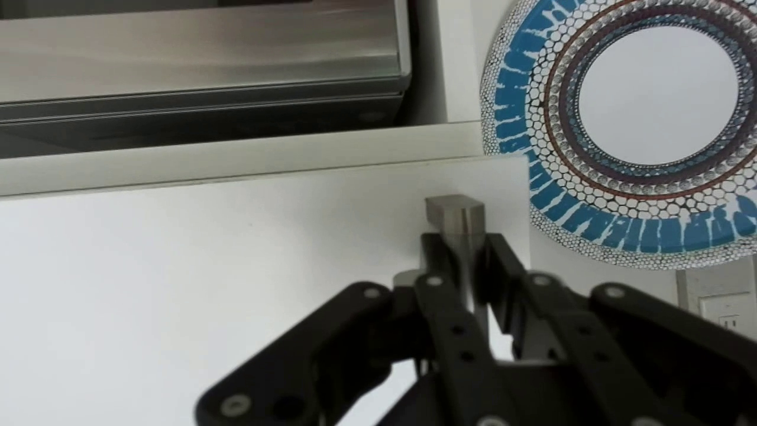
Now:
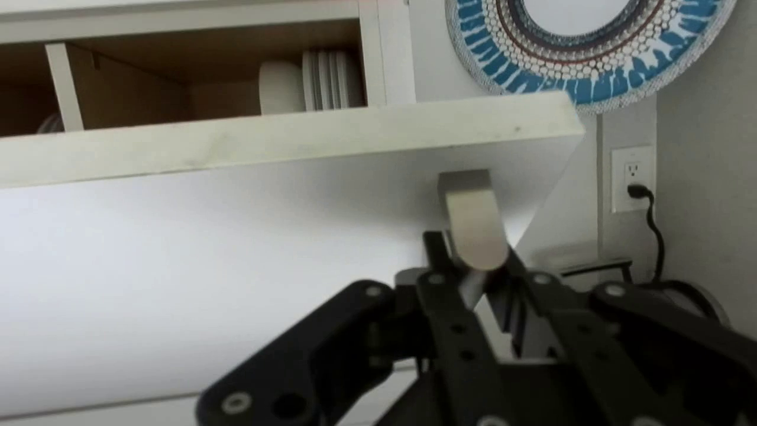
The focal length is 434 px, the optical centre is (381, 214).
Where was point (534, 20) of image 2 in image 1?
[597, 143]
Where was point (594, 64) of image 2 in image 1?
[682, 201]
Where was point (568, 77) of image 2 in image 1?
[647, 216]
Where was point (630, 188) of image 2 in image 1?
hidden
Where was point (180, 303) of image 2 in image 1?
out of view
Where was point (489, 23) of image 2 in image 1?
[537, 145]
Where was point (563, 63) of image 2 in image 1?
[639, 198]
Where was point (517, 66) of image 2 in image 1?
[576, 199]
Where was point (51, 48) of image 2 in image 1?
out of view
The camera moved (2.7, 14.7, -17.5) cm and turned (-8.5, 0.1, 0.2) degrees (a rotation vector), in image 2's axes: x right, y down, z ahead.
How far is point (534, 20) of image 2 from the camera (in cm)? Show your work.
Same point in image 1: (597, 143)
Lens distortion: small
Corrected for the turn = (597, 143) rotated by (8.5, -0.1, -0.2) degrees = (604, 74)
Disparity in x = 604 − 534 = 70 px
Pixels from centre = 604 − 381 = 223 px
Depth = (focal length × move right − pixels from centre × move ahead) ÷ disparity = (434 × 2.7 − 223 × (-17.5)) ÷ 70 = (1171.8 − (-3902.5)) ÷ 70 = 5074.3 ÷ 70 = 72.5 cm
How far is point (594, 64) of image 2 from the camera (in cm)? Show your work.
Same point in image 1: (682, 201)
Lens distortion: small
Corrected for the turn = (682, 201) rotated by (8.5, -0.1, -0.2) degrees = (685, 135)
Disparity in x = 685 − 594 = 91 px
Pixels from centre = 685 − 381 = 304 px
Depth = (focal length × move right − pixels from centre × move ahead) ÷ disparity = (434 × 2.7 − 304 × (-17.5)) ÷ 91 = (1171.8 − (-5320)) ÷ 91 = 6491.8 ÷ 91 = 71.3 cm
